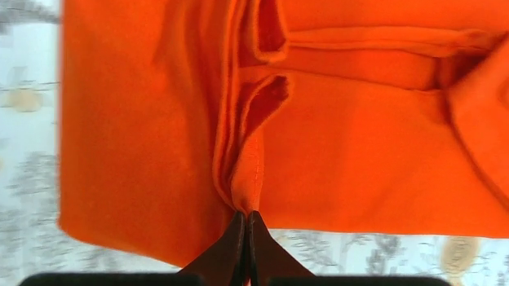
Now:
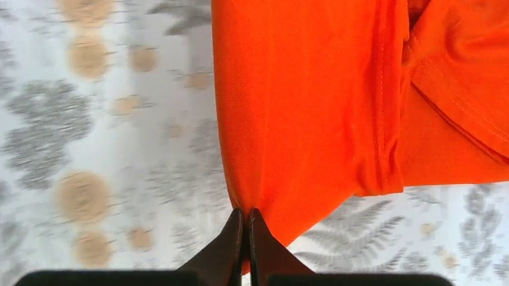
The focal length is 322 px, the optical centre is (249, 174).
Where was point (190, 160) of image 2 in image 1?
[12, 204]
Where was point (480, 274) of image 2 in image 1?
out of view
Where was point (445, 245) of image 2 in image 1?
out of view
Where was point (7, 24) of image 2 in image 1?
out of view
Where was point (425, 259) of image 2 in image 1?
out of view
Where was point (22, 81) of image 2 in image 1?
out of view
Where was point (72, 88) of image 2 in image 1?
out of view
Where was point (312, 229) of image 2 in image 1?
out of view
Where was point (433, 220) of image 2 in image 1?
hidden
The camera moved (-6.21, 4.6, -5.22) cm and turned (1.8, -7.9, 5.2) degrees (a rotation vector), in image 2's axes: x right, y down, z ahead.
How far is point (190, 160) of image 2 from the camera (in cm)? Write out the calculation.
In image 1: (12, 204)
Lens distortion: small
Corrected for the turn = (12, 204) rotated by (-1.8, 7.9, -5.2) degrees = (77, 229)
Parallax in x = 77 - 190 = -113 px
Pixels from centre = 77 - 249 = -172 px
Depth = (focal length * move right - pixels from centre * move ahead) / parallax = (322 * (-6.21) - (-172) * (-5.22)) / (-113) = (-1999.62 - 897.84) / (-113) = -2897.46 / (-113) = 25.6 cm
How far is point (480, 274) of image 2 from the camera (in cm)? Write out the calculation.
In image 1: out of view, so can't triangulate
Depth: about 29.5 cm
